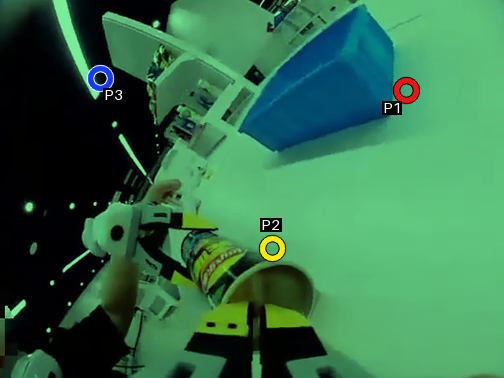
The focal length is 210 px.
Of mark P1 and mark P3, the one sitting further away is mark P3.
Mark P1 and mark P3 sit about 3.653 m from each other.
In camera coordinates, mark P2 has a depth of 0.209 m.
